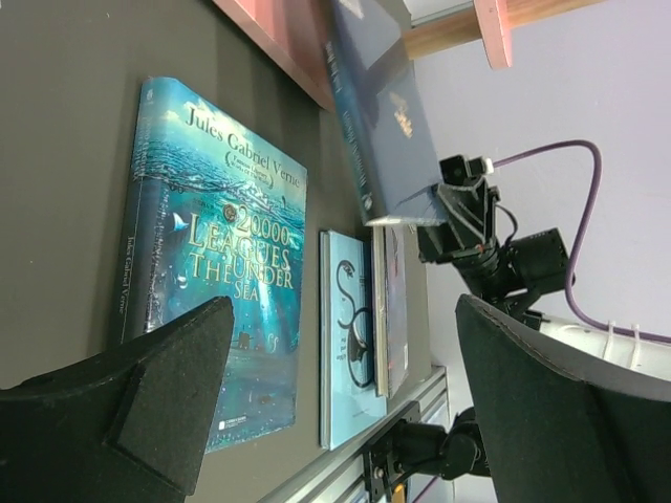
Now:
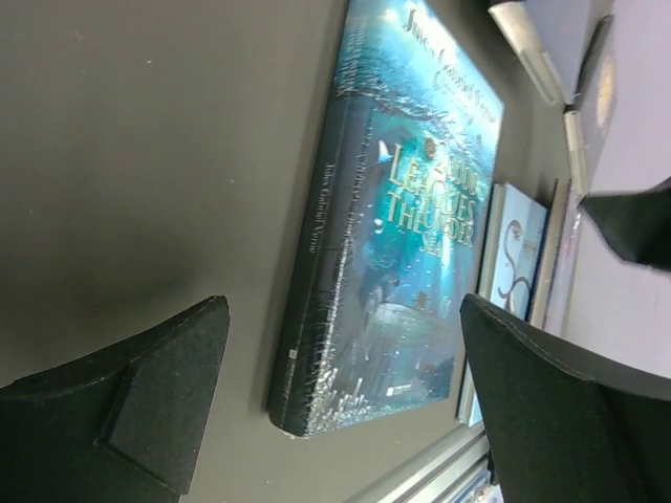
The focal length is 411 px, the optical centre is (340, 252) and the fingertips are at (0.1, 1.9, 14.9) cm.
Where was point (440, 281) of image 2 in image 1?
[262, 321]
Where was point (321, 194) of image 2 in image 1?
[125, 262]
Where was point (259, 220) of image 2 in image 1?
[65, 291]
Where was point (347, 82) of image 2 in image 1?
[140, 169]
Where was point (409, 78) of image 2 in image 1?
[198, 160]
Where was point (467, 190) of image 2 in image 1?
[278, 241]
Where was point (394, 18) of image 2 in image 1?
[175, 117]
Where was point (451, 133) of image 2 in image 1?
[251, 198]
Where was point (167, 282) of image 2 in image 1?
out of view
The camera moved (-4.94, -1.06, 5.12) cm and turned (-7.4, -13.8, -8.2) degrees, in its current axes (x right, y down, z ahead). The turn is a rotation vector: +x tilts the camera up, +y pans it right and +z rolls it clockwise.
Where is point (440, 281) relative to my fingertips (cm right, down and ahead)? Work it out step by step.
Match in image 1: (262, 321)
Lens distortion: small
With the camera's turn undone = (262, 321) rotated by (7.4, 13.8, 8.2) degrees = (357, 262)
Parallax in x = 357 - 440 = -83 px
Pixels from centre = 357 - 340 = 17 px
Depth = (focal length * move right - pixels from centre * move ahead) / parallax = (411 * (-4.94) - 17 * 5.12) / (-83) = (-2030.34 - 87.04) / (-83) = -2117.38 / (-83) = 25.5 cm
Right of the camera = (x - centre x) * depth / focal length = (440 - 340) * 25.5 / 411 = 6.2 cm
Down from the camera = (y - centre y) * depth / focal length = (281 - 252) * 25.5 / 411 = 1.8 cm
Offset = (right, down, depth) - fingertips = (6.2, 1.8, 25.5) - (0.1, 1.9, 14.9) = (6.1, -0.1, 10.6) cm
Between the fingers? no
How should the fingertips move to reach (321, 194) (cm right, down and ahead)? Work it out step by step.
Match in image 1: (125, 262)
Lens distortion: small
With the camera's turn undone = (125, 262) rotated by (7.4, 13.8, 8.2) degrees = (242, 188)
Parallax in x = 242 - 321 = -79 px
Pixels from centre = 242 - 340 = -98 px
Depth = (focal length * move right - pixels from centre * move ahead) / parallax = (411 * (-4.94) - (-98) * 5.12) / (-79) = (-2030.34 - (-501.76)) / (-79) = -1528.58 / (-79) = 19.3 cm
Right of the camera = (x - centre x) * depth / focal length = (321 - 340) * 19.3 / 411 = -0.9 cm
Down from the camera = (y - centre y) * depth / focal length = (194 - 252) * 19.3 / 411 = -2.7 cm
Offset = (right, down, depth) - fingertips = (-0.9, -2.7, 19.3) - (0.1, 1.9, 14.9) = (-1.0, -4.6, 4.4) cm
Between the fingers? no
